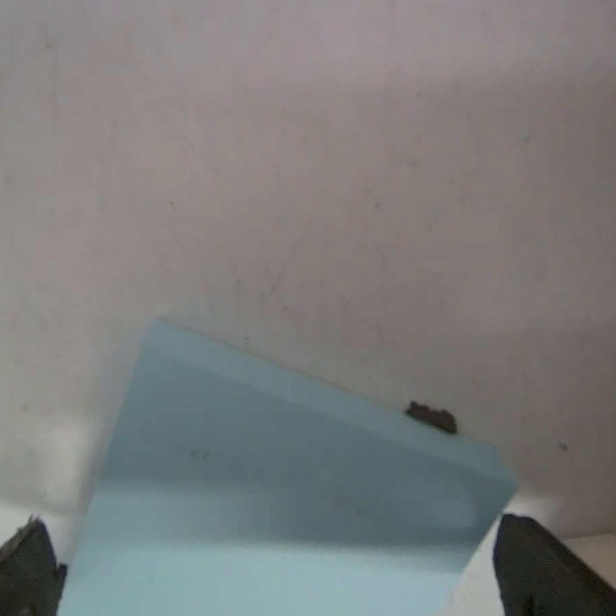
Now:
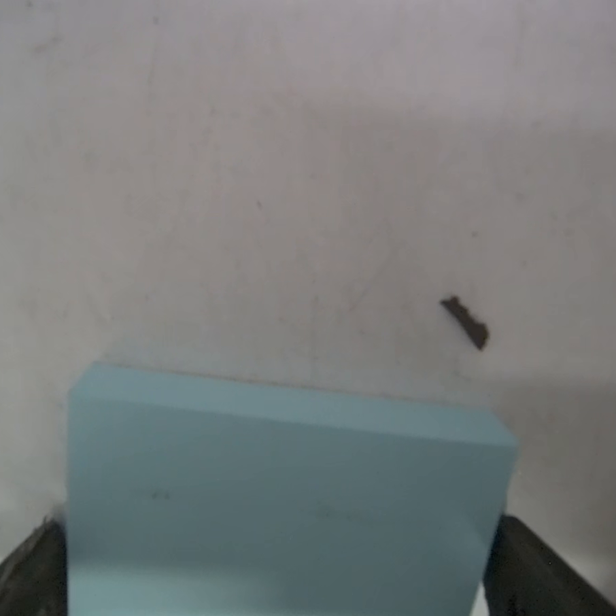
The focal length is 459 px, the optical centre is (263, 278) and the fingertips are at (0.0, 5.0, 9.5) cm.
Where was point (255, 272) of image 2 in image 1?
[178, 266]
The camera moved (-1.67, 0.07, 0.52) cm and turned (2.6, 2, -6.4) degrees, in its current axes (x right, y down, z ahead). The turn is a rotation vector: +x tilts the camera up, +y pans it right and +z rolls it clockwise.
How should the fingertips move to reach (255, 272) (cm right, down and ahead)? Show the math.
Same point in image 1: (178, 266)
Lens distortion: small
Corrected for the turn = (178, 266) rotated by (-2.6, -2, 6.4) degrees = (162, 276)
Shift in x = 162 - 255 = -93 px
Pixels from centre = 162 - 263 = -101 px
Depth = (focal length * move right - pixels from centre * move ahead) / shift = (459 * (-1.67) - (-101) * 0.52) / (-93) = (-766.53 - (-52.52)) / (-93) = -714.01 / (-93) = 7.7 cm
Right of the camera = (x - centre x) * depth / focal length = (255 - 263) * 7.7 / 459 = -0.1 cm
Down from the camera = (y - centre y) * depth / focal length = (272 - 278) * 7.7 / 459 = -0.1 cm
Offset = (right, down, depth) - fingertips = (-0.1, -0.1, 7.7) - (0.0, 5.0, 9.5) = (-0.1, -5.1, -1.8) cm
Is that point where the fingertips would close? no
